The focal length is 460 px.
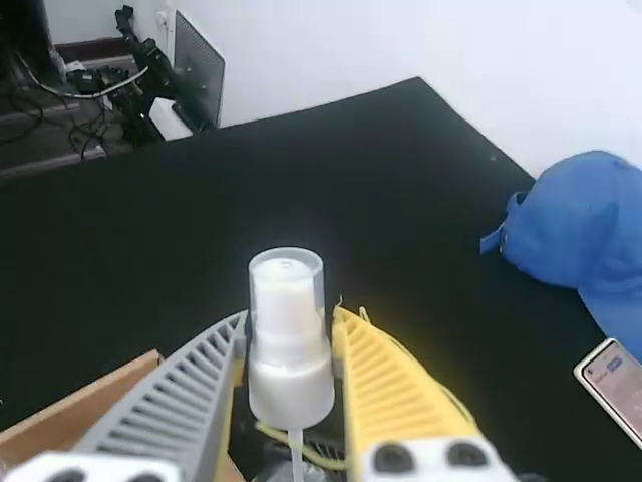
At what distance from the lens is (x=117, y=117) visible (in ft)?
5.433

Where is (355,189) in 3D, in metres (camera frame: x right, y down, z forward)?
(0.055, -0.053, 0.534)

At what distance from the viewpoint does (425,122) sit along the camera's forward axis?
2.125 feet

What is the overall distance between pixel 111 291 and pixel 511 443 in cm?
36.3

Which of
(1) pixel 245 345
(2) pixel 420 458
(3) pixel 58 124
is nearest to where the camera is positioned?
(2) pixel 420 458

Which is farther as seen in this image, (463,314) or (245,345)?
(463,314)

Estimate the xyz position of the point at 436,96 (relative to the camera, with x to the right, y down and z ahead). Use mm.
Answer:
(193, -208, 692)

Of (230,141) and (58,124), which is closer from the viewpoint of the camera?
(230,141)

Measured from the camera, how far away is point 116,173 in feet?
1.558

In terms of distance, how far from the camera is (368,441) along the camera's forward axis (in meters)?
0.080

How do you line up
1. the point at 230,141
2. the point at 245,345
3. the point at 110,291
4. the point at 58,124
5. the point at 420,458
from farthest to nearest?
the point at 58,124 > the point at 230,141 > the point at 110,291 > the point at 245,345 > the point at 420,458

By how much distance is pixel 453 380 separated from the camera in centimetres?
41.0

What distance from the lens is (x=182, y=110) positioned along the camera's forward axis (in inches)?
62.18

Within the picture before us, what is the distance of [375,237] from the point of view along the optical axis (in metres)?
0.494

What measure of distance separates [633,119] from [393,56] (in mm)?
383

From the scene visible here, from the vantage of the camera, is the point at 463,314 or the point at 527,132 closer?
the point at 463,314

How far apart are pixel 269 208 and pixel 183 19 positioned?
117.4cm

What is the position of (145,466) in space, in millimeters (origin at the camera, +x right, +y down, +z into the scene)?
(-25, 35, 70)

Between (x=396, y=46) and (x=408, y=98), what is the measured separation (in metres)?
0.142

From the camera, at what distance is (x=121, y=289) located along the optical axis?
1.299ft

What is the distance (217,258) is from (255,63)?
33.67 inches

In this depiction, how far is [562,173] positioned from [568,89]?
160 millimetres

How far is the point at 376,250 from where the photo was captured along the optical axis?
483mm
